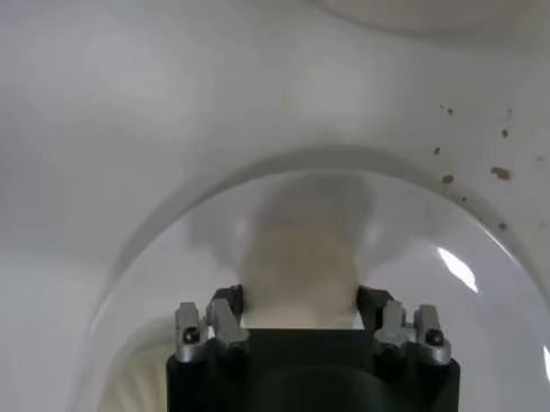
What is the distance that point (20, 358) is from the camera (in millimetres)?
242

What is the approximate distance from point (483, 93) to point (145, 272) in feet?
0.883

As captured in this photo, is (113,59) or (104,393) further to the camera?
(113,59)

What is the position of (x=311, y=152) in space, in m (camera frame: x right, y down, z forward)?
(0.026, -0.037, 0.259)

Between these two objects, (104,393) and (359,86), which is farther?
(359,86)

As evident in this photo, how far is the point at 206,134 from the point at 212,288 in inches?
4.12

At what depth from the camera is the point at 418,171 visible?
26.2cm

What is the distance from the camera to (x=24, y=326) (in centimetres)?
24.3

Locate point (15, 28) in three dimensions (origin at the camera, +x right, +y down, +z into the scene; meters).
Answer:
(-0.178, -0.121, 0.253)

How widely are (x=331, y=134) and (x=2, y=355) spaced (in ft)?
0.867

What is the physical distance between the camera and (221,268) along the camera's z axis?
24.1 centimetres

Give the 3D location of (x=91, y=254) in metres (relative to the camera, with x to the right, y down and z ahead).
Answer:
(-0.123, 0.033, 0.248)

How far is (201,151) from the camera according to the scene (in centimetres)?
25.5

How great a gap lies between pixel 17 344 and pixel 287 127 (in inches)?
9.10

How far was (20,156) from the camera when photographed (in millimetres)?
249

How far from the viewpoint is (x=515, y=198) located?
264 mm

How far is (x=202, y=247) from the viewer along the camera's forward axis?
235 mm

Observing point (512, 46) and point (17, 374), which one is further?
point (512, 46)

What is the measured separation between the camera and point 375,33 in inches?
10.46

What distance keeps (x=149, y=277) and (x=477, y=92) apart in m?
0.265
